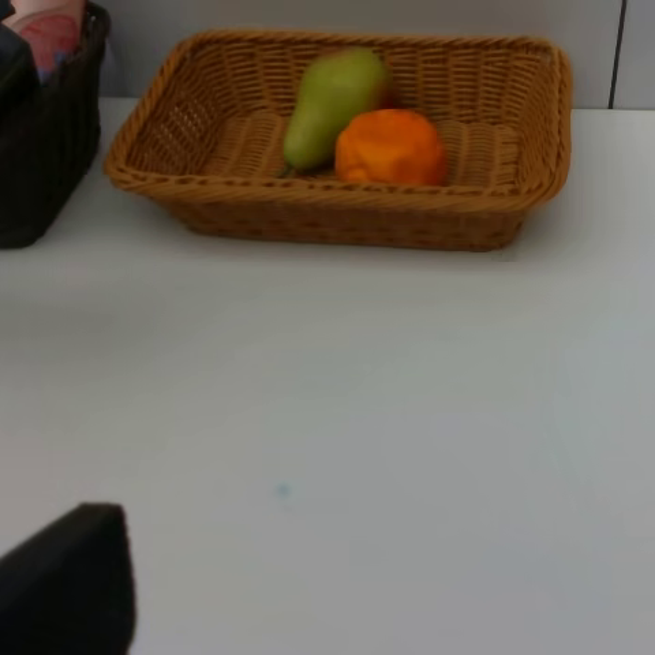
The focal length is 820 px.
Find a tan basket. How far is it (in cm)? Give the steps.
Pixel: (524, 205)
Endpoints: (117, 132), (569, 146)
Span in pixels = √((569 - 117)² + (146 - 132)²) = 452 px
Actual span ≈ 29.5 cm
Depth = focal length · actual span / span in pixels = 820 · 29.5 / 452 = 53.5 cm
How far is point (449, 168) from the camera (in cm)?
60.6
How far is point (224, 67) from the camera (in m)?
0.643
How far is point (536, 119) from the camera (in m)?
0.591
